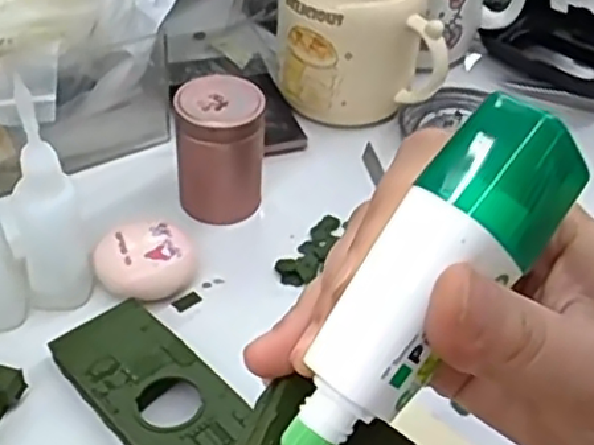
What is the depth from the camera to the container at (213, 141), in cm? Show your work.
Edges: (220, 74), (220, 225)
True span across the line of sight ~ 8.0 cm
Span in the image = 225 - 74 = 151 px
Focal length ~ 800 px
Distance from the camera = focal length * true span / span in the image = 800 * 8.0 / 151 = 42.4 cm
